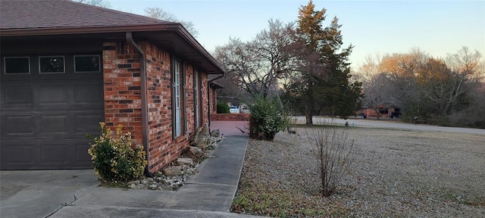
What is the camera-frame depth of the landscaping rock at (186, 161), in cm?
653.1
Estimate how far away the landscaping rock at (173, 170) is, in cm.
553.3
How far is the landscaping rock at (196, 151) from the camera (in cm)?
765.6
